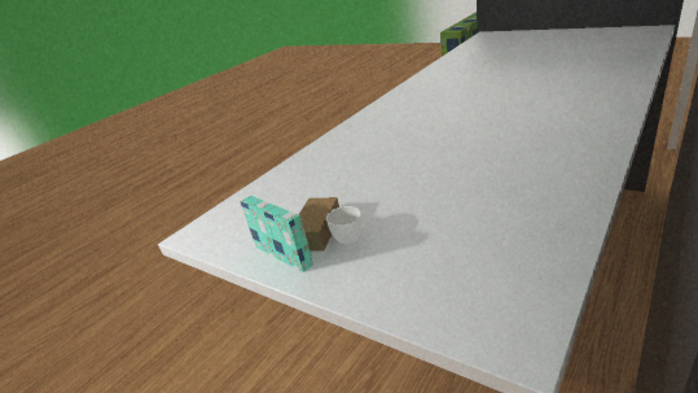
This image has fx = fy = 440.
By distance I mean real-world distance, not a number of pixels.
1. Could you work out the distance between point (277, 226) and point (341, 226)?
11.0 cm.
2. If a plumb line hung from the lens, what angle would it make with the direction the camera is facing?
61 degrees.
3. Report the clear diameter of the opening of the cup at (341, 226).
6.1 cm.
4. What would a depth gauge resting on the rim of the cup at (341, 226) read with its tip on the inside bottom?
4.8 cm.
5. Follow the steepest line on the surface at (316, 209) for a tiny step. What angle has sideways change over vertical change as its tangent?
90 degrees.
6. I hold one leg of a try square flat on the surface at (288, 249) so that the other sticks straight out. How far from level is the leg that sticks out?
0 degrees.
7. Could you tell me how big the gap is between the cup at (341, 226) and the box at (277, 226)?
5.8 cm.
